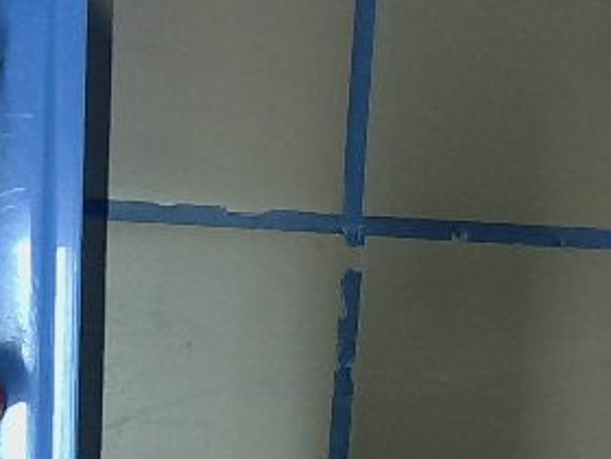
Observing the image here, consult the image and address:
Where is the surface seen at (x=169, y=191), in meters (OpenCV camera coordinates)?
(-0.067, -0.019, 0.499)

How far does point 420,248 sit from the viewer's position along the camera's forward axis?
0.50m

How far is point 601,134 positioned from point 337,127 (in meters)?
0.13

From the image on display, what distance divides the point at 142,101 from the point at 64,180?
0.187 ft

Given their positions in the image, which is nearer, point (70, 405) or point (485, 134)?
point (70, 405)

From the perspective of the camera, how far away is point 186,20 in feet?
1.63

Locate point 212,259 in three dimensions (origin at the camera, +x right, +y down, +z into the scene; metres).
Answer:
(-0.046, 0.015, 0.501)

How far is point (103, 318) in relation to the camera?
499 mm

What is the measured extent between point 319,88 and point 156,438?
7.54 inches

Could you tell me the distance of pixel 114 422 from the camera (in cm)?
50.2

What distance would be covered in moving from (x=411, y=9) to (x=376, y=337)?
0.16m

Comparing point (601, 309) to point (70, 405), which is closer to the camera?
point (70, 405)

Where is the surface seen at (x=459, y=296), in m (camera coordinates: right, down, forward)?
(0.076, 0.033, 0.506)

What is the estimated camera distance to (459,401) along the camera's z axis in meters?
0.51

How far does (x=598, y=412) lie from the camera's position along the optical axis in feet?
1.68

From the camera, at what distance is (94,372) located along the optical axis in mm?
500

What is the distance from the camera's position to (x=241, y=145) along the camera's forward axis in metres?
0.50

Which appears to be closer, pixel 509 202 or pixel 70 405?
pixel 70 405

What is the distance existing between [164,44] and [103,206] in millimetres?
83

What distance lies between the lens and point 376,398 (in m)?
0.51

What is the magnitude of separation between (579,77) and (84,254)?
0.840 ft
